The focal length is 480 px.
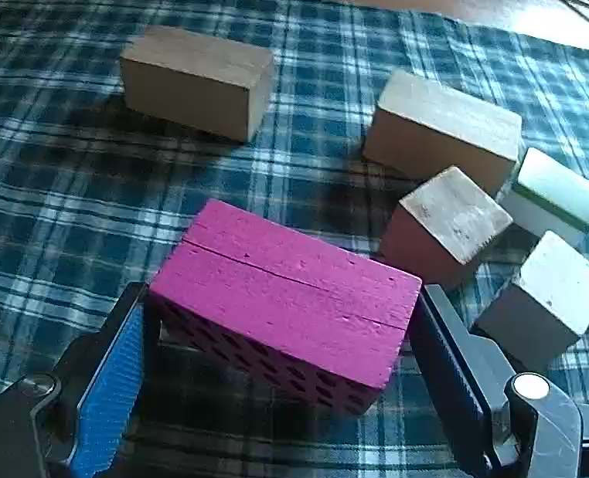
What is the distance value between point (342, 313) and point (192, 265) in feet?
0.121

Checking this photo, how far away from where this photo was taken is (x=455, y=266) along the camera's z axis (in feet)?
0.463

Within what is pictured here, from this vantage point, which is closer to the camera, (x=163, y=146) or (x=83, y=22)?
(x=163, y=146)

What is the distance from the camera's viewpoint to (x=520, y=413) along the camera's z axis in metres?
0.073

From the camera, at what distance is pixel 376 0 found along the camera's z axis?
0.941ft

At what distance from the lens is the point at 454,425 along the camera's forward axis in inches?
3.35

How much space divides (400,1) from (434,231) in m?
0.219

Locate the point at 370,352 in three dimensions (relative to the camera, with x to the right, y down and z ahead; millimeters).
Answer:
(16, 25, 101)

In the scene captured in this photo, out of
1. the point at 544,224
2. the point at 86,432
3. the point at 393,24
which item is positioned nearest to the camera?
the point at 86,432

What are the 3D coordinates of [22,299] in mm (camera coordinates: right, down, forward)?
(-92, 24, 143)

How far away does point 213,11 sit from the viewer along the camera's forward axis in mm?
254

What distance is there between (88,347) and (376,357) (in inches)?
2.35

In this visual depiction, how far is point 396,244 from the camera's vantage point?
16.0cm

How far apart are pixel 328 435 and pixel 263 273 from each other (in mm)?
57

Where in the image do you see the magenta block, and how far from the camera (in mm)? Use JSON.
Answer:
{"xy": [289, 306], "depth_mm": 107}

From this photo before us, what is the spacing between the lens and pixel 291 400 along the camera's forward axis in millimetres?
137

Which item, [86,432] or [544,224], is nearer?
[86,432]

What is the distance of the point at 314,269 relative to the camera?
0.113 meters
